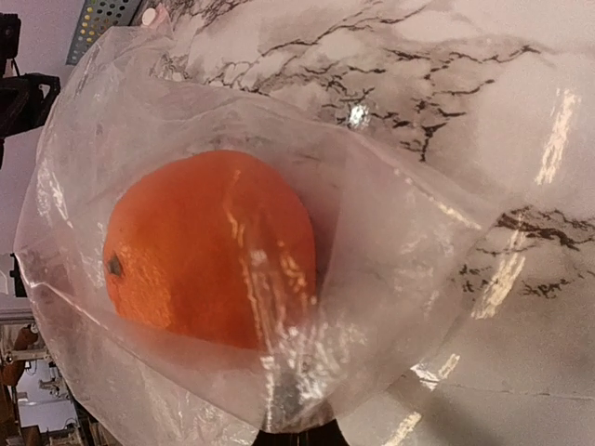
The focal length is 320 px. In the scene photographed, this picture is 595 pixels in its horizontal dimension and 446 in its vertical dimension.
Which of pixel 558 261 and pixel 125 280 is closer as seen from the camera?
pixel 558 261

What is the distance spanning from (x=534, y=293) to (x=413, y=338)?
40 mm

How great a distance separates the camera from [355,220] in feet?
0.341

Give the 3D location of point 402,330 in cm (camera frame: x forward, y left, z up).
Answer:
(9.2, -3.5, -3.4)

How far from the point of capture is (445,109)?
3.28 inches

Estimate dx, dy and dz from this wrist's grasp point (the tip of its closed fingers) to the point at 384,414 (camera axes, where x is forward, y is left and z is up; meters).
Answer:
(0.001, -0.032, -0.016)

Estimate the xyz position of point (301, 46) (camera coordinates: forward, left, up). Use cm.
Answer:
(12.6, -0.5, 7.6)

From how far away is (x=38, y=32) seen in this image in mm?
440

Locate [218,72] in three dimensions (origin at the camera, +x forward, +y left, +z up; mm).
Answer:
(174, 42, 88)

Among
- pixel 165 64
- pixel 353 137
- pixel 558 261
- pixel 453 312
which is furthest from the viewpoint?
pixel 165 64

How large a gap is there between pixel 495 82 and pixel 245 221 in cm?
8.1

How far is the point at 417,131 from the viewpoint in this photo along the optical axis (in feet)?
0.296

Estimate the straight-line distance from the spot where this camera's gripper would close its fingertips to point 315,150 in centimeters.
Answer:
8.3

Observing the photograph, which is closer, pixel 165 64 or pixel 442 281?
pixel 442 281

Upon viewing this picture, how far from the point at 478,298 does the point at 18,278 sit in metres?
0.649

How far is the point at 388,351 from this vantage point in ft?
0.310

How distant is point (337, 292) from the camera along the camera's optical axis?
0.101 meters

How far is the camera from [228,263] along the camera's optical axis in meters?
0.085

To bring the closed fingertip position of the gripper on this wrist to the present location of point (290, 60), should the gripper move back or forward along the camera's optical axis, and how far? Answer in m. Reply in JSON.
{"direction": "forward", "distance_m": 0.037}

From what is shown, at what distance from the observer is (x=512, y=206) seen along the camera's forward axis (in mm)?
70

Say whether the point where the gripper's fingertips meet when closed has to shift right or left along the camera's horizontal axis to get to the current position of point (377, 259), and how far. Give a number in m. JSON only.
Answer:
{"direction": "right", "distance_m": 0.027}

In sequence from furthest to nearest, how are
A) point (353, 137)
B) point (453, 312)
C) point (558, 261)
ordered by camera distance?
point (353, 137) → point (453, 312) → point (558, 261)

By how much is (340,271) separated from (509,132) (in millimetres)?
67

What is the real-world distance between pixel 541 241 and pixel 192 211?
9.3 centimetres

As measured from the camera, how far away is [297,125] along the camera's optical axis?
127mm

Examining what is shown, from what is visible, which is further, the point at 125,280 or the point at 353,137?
the point at 353,137

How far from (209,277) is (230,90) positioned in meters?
0.119
